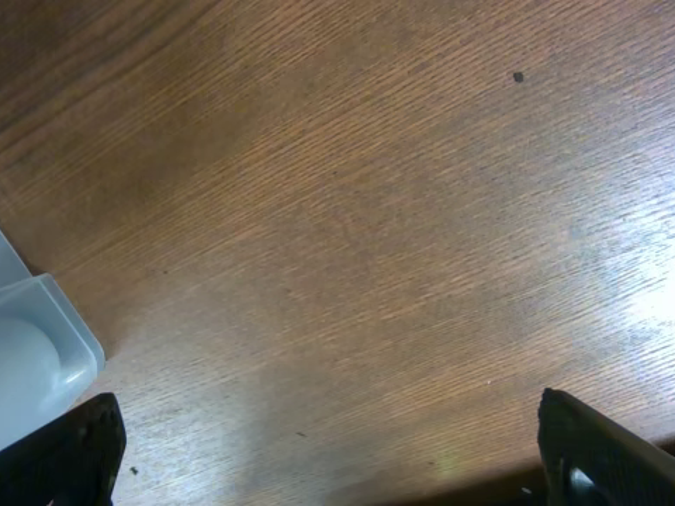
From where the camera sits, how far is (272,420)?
0.288 metres

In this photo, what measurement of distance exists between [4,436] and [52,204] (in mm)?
128

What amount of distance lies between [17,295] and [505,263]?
0.939 feet

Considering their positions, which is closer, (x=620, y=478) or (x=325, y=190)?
(x=620, y=478)

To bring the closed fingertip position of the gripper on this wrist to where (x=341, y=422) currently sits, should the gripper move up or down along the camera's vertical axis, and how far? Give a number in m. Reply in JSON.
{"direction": "down", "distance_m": 0.070}

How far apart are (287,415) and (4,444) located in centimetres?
14.9

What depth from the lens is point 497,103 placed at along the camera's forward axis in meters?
0.213

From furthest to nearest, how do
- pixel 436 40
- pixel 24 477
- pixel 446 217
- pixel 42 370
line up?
pixel 42 370 → pixel 446 217 → pixel 436 40 → pixel 24 477

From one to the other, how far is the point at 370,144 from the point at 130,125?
130 mm

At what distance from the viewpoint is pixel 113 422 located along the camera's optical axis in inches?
3.64

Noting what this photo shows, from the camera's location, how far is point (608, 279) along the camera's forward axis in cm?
23.2

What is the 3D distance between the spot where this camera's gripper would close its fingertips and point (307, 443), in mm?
214

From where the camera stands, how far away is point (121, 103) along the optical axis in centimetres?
23.8

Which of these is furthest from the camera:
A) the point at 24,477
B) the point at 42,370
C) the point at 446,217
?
the point at 42,370

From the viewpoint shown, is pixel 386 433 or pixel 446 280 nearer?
pixel 446 280

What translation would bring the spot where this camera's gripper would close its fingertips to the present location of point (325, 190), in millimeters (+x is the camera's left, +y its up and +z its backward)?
(3, 67, -143)

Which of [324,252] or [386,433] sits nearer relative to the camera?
[324,252]

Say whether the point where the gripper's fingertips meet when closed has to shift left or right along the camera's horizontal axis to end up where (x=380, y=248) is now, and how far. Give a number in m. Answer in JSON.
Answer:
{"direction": "right", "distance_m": 0.026}

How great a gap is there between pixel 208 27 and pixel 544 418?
0.219m

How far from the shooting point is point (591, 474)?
0.240ft

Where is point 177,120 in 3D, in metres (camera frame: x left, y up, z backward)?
(0.084, 0.070, -0.236)

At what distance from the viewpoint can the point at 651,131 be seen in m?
0.209

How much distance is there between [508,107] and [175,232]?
186 millimetres

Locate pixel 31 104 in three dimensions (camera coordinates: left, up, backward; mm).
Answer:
(170, 83, -245)

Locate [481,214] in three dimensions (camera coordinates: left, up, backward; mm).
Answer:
(-72, 19, -230)

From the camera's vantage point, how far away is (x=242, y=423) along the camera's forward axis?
292 millimetres

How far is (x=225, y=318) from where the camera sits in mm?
270
